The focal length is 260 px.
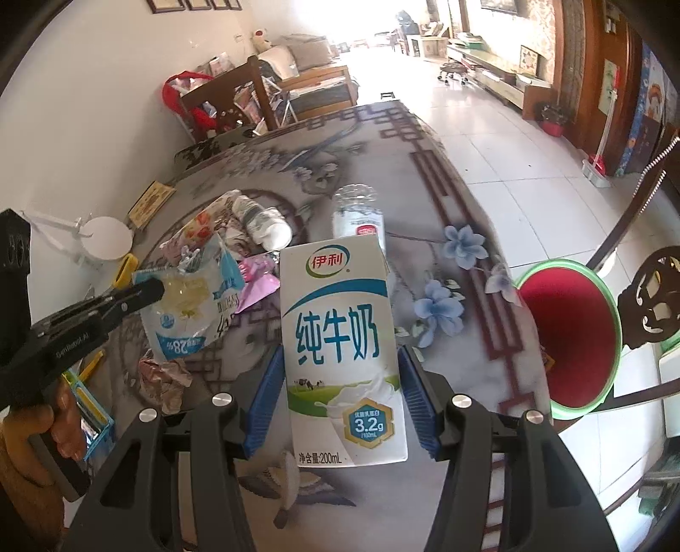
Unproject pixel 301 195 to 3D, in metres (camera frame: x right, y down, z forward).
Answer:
(-0.065, -0.151, 0.410)

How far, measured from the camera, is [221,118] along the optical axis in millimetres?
860

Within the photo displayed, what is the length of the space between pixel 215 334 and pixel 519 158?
202.0cm

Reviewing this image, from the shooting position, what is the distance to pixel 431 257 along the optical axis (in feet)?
0.961

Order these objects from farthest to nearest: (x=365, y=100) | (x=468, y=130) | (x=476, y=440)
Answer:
(x=365, y=100), (x=468, y=130), (x=476, y=440)

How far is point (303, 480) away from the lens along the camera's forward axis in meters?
0.207

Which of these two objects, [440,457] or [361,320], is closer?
[440,457]

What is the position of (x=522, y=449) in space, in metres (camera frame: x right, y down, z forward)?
(0.055, 0.049, 0.052)

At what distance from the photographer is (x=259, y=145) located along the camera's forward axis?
0.571 m

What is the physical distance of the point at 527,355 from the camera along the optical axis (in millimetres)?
208

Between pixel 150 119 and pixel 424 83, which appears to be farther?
pixel 424 83

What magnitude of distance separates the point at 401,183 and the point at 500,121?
222.3 cm

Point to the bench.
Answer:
(320, 95)

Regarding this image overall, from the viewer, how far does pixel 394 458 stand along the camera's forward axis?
0.308 feet

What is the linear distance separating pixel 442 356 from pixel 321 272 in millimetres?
174

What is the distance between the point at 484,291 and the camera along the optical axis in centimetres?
25.5

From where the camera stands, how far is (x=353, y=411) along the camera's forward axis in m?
0.103

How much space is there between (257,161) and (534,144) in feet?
6.872
